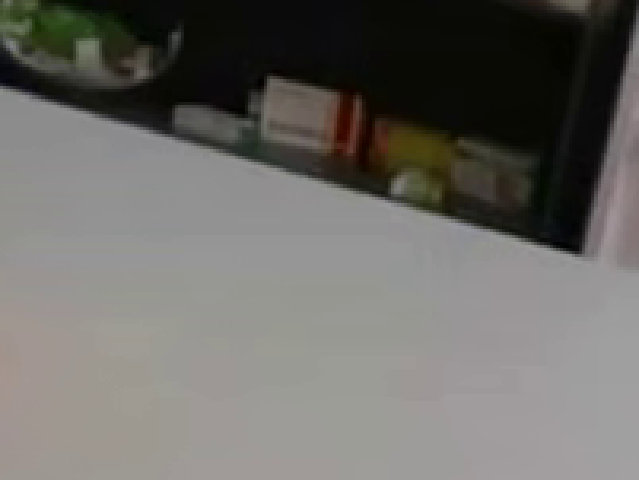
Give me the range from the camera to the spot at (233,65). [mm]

2143 millimeters

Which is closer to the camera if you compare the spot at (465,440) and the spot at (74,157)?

the spot at (465,440)

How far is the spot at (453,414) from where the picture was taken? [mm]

463 millimeters

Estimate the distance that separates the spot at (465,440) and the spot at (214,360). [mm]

117 millimeters

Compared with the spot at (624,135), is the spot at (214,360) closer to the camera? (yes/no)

yes

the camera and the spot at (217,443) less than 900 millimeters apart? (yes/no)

yes

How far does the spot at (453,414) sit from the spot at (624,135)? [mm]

1148 millimeters

